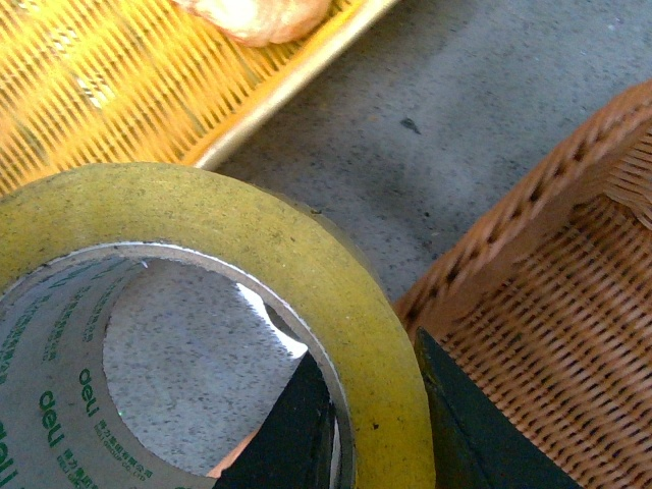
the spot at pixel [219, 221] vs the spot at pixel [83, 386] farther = the spot at pixel [83, 386]
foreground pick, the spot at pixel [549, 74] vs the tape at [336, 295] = the tape at [336, 295]
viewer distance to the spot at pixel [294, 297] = 7.3 centimeters
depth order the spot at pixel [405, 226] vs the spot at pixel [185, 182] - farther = the spot at pixel [405, 226]
